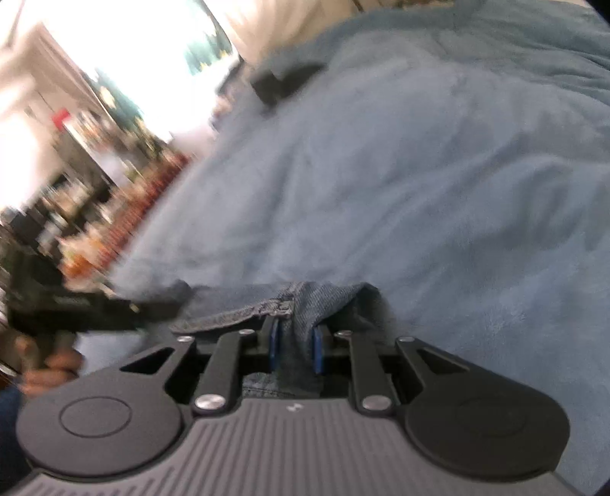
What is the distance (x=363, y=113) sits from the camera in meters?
0.34

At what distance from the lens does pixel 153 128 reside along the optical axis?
2.59 metres

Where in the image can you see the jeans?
(320, 301)

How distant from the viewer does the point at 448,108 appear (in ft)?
0.75

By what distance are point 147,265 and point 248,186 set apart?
27.6 centimetres

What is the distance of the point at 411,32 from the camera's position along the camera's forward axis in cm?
81.6

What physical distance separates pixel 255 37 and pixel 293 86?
0.93 metres

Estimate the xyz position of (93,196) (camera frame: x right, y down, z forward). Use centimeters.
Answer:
(-236.3, -63.7, 272.2)

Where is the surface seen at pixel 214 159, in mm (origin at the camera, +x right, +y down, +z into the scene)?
(-239, -279, 822)

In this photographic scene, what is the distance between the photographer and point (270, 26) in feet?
4.60

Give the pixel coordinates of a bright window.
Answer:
[153, 46]

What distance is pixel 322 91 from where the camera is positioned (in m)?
0.65

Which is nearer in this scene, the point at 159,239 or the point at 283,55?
the point at 159,239

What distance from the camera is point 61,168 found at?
2568 millimetres

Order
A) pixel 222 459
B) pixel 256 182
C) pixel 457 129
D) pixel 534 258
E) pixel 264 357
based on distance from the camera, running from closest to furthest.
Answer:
1. pixel 222 459
2. pixel 264 357
3. pixel 534 258
4. pixel 457 129
5. pixel 256 182

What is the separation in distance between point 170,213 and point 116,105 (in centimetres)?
276.8

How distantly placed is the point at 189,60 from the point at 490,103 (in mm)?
2411

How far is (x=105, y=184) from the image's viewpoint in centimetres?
275.9

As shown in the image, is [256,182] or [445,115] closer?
[445,115]
